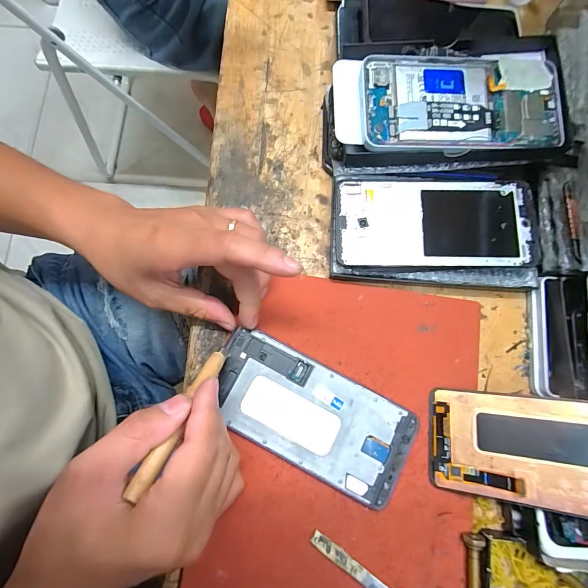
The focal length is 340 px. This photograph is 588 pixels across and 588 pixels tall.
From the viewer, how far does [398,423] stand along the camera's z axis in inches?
9.83

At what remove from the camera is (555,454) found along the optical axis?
220mm

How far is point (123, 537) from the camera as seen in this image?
15.5cm

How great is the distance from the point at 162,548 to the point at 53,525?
0.185 ft

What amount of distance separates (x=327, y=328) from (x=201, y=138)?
110.2cm

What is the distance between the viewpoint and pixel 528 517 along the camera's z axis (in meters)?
0.24

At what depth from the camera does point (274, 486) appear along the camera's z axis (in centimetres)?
24.0

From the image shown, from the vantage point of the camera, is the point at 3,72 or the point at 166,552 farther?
the point at 3,72

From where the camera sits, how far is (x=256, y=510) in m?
0.23

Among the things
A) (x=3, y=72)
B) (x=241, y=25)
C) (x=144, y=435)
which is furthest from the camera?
(x=3, y=72)

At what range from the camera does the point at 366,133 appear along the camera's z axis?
0.864 feet

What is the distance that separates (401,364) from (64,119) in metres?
1.47

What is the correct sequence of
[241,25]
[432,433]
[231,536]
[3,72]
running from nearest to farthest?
[231,536]
[432,433]
[241,25]
[3,72]

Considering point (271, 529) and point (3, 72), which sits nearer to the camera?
point (271, 529)

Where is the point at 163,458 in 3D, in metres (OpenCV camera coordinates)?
(-0.074, 0.093, 0.185)

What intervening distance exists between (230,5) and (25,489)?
0.47 metres

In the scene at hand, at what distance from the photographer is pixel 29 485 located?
237 millimetres

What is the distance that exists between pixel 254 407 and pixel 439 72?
295 millimetres

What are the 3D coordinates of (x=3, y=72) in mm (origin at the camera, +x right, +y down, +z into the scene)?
(-955, -725, 1105)

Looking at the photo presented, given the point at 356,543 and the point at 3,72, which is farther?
the point at 3,72

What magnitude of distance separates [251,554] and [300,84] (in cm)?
39.7

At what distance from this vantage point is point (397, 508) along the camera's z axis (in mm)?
241

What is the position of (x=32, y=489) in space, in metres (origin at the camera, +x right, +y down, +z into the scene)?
(-0.191, 0.142, 0.237)
